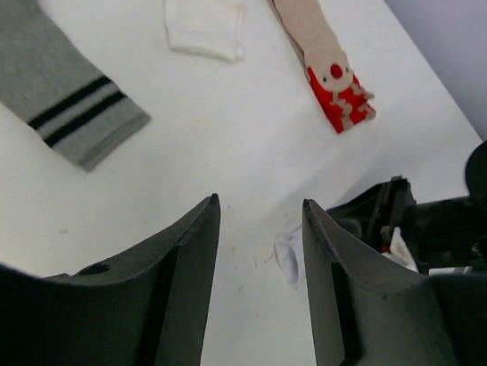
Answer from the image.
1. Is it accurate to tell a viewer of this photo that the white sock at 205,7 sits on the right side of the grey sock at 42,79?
Yes.
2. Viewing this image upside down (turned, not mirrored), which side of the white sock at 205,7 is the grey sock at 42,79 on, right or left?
Right.
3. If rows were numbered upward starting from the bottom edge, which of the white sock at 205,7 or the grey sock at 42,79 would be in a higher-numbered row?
The white sock.
